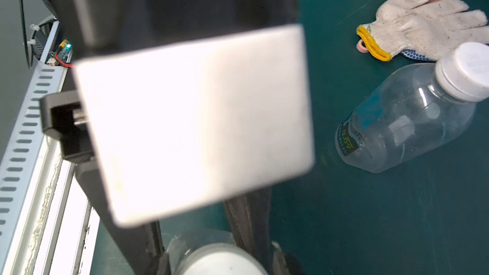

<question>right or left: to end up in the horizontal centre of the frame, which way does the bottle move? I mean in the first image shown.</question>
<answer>Left</answer>
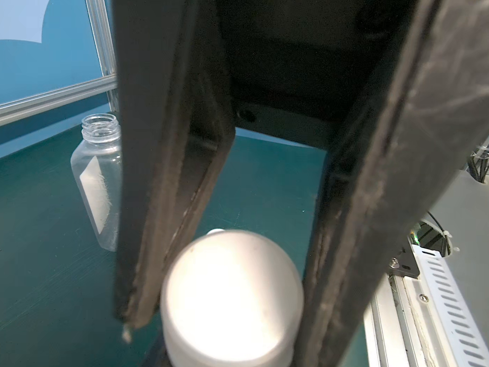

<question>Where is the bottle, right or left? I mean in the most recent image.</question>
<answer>Left</answer>
